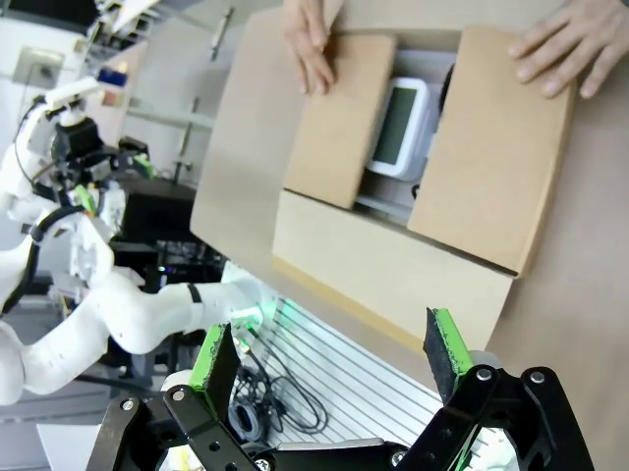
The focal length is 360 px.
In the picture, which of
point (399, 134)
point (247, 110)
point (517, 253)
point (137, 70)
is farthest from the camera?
point (137, 70)

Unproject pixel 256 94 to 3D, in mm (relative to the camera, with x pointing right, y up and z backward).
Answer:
(-132, 331, -748)

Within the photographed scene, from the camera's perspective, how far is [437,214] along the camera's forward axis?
36.2cm

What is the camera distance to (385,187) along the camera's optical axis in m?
0.528

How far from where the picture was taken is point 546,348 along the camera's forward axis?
36.2 centimetres

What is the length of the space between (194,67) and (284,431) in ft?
9.022

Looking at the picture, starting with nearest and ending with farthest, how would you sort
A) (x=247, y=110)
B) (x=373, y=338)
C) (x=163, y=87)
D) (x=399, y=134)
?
(x=399, y=134)
(x=373, y=338)
(x=247, y=110)
(x=163, y=87)

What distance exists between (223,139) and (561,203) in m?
0.721

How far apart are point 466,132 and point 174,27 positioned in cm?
374.1

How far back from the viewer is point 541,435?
7.4 centimetres

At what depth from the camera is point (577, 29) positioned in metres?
0.229

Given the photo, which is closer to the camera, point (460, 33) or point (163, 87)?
point (460, 33)

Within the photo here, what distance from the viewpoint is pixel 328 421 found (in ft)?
2.477

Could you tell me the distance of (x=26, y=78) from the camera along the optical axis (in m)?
3.357

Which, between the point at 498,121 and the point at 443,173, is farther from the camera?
the point at 443,173

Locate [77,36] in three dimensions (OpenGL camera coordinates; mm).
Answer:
(-3347, 2903, -3634)

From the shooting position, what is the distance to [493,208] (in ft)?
1.058

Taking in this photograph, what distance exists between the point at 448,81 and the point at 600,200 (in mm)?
240

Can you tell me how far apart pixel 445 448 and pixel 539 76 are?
0.362 meters

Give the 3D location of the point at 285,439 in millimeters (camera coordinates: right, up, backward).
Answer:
(-77, -503, -825)

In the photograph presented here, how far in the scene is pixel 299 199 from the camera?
0.499 meters

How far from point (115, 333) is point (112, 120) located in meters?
1.224

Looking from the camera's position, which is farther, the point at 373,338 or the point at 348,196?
the point at 373,338
